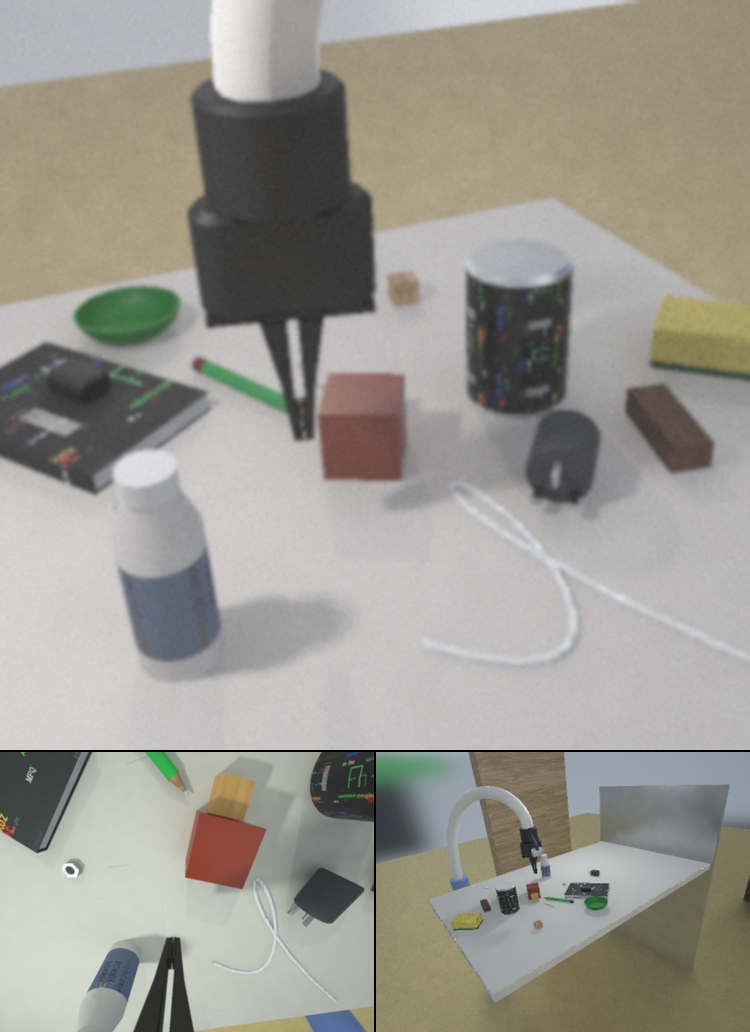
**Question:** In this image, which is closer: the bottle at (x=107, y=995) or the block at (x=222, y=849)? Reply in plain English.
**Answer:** That's the block.

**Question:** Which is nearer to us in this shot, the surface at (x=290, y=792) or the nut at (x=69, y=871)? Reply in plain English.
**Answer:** The surface at (x=290, y=792) is the nearer one.

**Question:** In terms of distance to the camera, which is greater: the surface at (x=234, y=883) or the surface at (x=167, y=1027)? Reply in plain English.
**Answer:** The surface at (x=167, y=1027) is farther.

